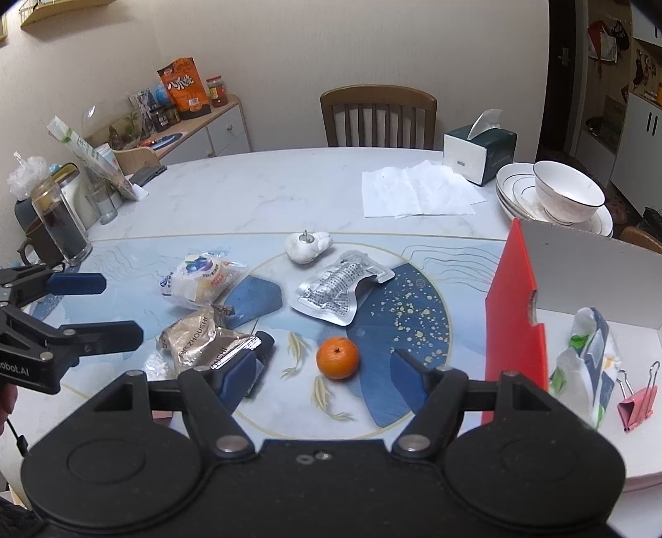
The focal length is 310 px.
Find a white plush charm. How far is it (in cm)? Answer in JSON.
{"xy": [304, 247], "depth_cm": 36.0}
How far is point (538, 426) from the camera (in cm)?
5.3
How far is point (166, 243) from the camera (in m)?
0.455
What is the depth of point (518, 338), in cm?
18.1
